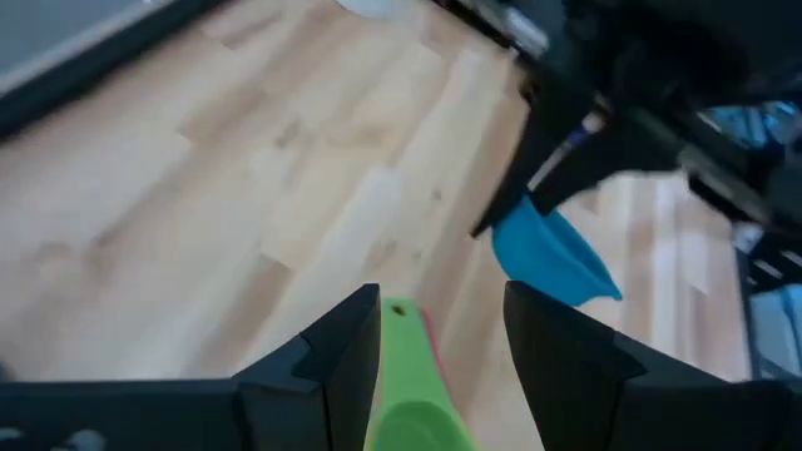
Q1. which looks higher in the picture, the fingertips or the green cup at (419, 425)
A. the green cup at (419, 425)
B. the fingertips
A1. B

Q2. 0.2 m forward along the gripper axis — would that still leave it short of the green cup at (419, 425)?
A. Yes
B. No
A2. B

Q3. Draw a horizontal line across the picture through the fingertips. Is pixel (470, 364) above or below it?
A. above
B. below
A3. B

